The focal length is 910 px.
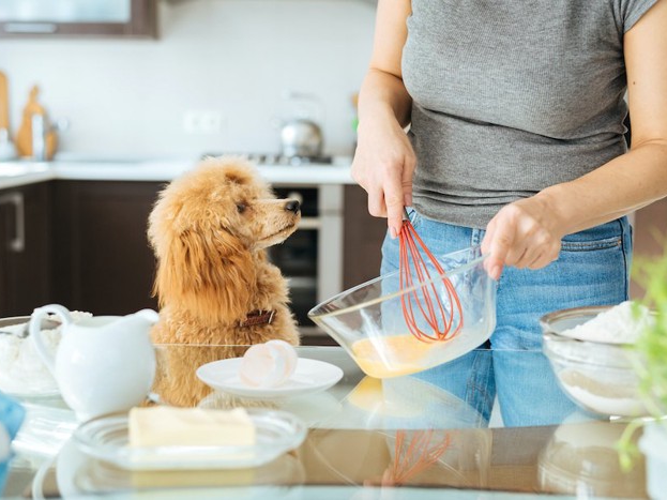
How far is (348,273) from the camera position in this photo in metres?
3.28

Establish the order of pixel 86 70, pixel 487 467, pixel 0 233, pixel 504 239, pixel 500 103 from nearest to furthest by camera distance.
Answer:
pixel 487 467 → pixel 504 239 → pixel 500 103 → pixel 0 233 → pixel 86 70

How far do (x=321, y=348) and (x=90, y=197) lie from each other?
7.65ft

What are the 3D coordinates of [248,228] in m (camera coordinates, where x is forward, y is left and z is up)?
(1.71, 0.16, 0.04)

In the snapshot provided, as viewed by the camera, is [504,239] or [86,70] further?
[86,70]

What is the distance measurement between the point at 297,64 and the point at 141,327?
9.96 ft

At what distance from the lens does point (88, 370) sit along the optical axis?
827 mm

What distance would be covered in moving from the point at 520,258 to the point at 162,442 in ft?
1.50

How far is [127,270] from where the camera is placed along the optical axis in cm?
334

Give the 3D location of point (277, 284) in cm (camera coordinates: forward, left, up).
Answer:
(166, 10, -6)

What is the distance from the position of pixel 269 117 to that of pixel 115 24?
735 mm

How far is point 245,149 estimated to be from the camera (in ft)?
12.5

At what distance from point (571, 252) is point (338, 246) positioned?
1978 millimetres

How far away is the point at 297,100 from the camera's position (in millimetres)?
3794

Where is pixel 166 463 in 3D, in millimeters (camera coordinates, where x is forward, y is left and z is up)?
(706, 131, -167)

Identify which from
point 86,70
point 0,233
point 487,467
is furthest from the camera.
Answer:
point 86,70

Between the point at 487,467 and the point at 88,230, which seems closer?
the point at 487,467

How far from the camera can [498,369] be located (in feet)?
3.50

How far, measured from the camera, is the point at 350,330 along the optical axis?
0.94 m

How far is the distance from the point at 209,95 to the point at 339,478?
3.20 metres

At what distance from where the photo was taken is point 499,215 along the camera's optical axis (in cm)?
94

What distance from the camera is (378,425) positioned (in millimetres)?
855

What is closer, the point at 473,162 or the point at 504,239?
the point at 504,239
